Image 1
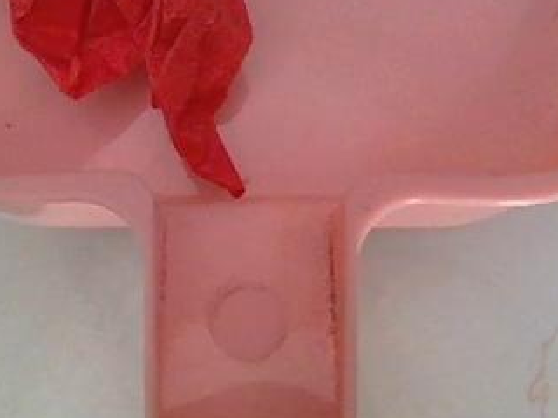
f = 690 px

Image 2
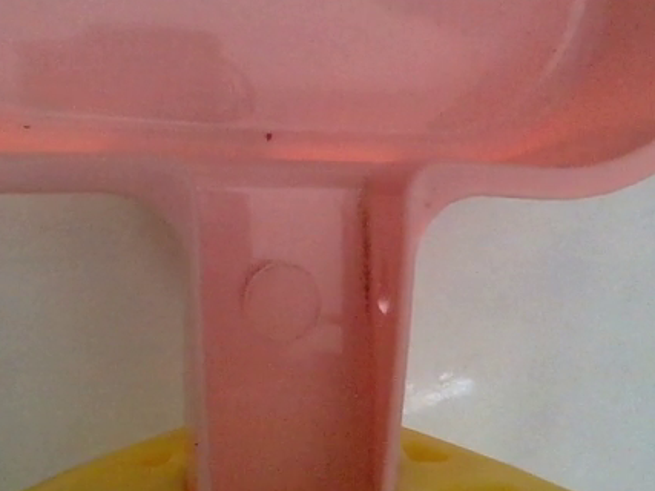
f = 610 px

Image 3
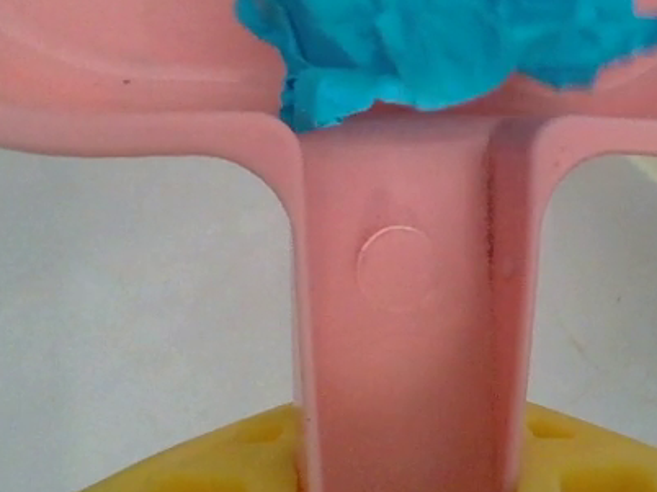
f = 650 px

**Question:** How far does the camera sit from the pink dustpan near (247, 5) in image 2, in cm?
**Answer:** 9.6 cm

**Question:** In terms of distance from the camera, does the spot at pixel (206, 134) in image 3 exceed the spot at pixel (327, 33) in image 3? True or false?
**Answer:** false

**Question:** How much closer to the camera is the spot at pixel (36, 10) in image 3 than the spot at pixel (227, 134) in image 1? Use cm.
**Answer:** 4.2 cm

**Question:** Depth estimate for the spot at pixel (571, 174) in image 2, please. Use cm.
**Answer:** 7.5 cm

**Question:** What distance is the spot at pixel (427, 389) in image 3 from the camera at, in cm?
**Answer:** 7.2 cm

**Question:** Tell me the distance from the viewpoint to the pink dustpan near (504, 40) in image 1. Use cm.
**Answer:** 13.0 cm

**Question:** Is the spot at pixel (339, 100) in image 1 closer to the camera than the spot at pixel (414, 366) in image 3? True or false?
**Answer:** false

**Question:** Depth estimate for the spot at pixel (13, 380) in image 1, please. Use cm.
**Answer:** 13.5 cm

